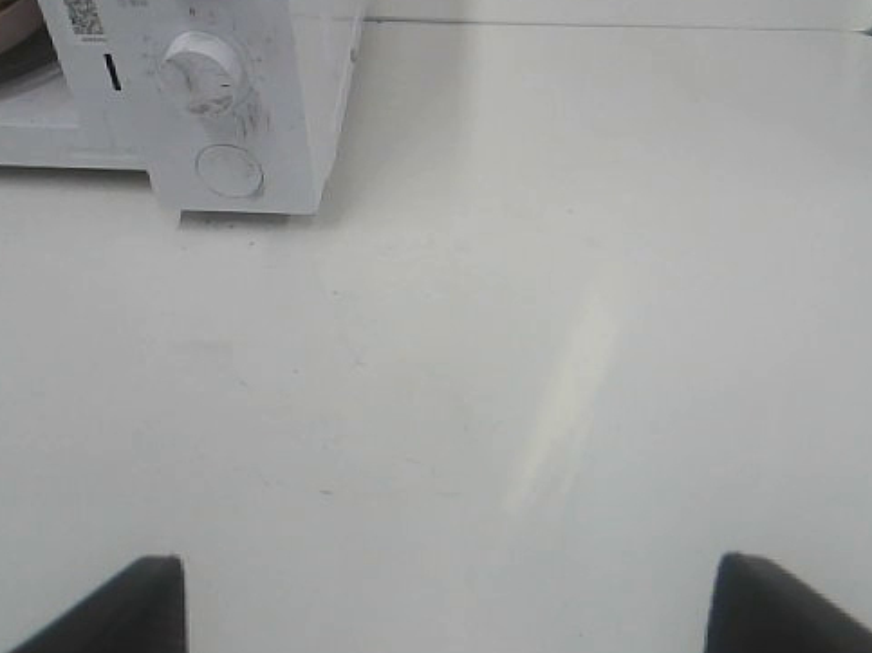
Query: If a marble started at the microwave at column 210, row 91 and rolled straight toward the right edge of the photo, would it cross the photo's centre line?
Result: yes
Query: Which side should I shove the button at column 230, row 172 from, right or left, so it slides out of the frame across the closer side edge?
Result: right
